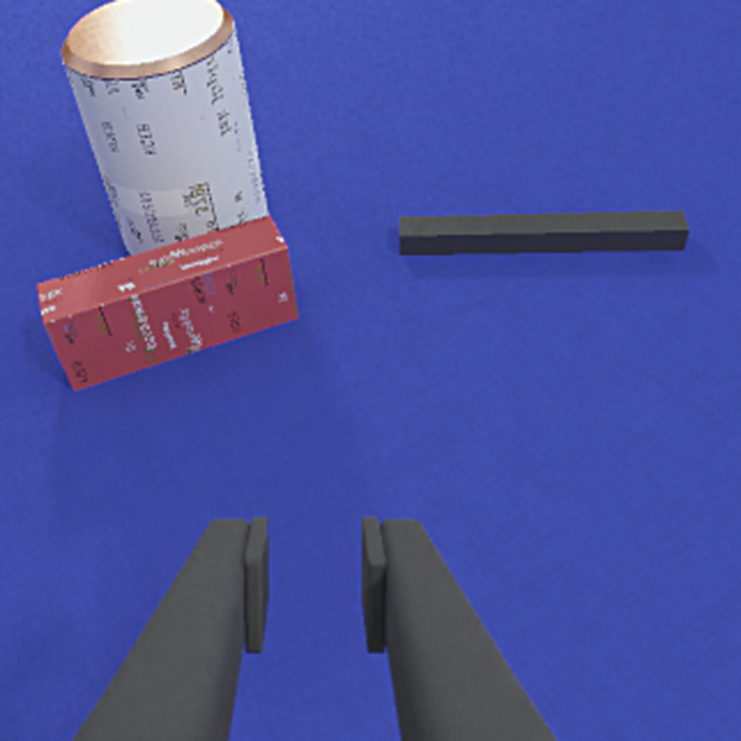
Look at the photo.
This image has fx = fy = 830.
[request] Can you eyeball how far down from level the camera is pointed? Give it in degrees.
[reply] 48°
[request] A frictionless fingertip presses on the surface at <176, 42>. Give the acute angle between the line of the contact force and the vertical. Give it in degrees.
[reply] 2°
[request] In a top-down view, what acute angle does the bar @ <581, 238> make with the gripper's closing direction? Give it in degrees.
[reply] 5°
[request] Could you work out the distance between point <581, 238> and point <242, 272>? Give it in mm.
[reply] 156 millimetres
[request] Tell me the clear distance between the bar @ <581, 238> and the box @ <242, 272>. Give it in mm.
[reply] 58 millimetres
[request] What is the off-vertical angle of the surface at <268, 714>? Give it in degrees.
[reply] 90°
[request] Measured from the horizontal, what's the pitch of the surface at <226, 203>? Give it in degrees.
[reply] 90°
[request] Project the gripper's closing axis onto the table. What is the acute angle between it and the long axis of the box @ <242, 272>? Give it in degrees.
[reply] 20°
